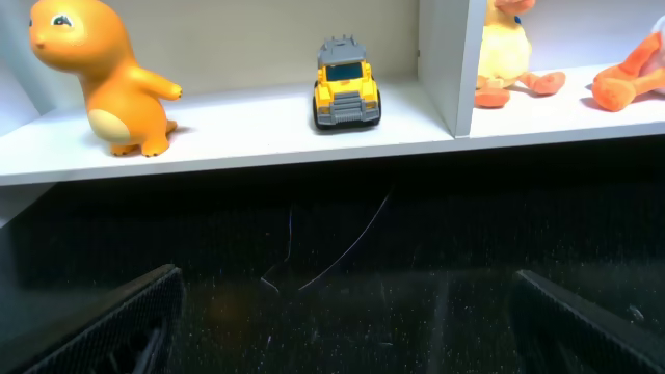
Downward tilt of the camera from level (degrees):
35
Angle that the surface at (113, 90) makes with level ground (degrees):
78
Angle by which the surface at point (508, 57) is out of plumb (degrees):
18
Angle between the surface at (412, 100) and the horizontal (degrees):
0
